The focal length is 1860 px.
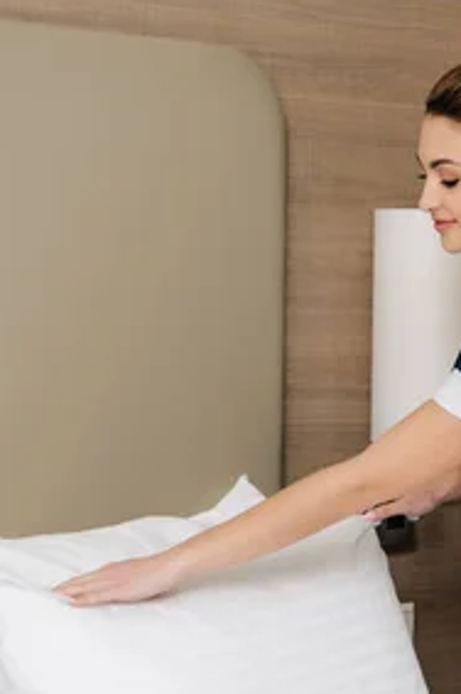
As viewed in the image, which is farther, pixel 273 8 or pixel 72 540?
pixel 273 8

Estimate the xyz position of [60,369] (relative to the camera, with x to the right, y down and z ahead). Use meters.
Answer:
(-0.25, 0.03, 2.75)

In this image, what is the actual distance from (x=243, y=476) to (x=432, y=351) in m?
0.42

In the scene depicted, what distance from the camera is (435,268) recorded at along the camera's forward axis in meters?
3.10

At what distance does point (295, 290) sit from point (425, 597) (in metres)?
0.67

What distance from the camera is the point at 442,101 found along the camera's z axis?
8.70ft

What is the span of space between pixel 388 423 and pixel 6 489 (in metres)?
0.75

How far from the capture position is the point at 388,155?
3385 mm

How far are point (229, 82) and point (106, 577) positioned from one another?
93cm

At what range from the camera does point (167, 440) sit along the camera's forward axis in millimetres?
2888

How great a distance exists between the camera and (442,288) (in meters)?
3.10

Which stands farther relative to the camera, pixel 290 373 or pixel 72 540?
pixel 290 373

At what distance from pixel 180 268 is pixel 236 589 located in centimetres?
61

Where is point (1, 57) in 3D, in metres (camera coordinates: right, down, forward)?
(-0.32, -0.41, 2.67)

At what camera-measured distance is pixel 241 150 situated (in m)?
2.99

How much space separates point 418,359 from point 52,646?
39.9 inches

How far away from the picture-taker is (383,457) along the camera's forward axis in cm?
245

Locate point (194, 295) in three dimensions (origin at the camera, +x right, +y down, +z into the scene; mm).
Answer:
(-56, -81, 2943)

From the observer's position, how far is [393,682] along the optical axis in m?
2.54

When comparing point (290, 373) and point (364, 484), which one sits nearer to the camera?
point (364, 484)

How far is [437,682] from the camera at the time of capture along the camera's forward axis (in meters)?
3.53
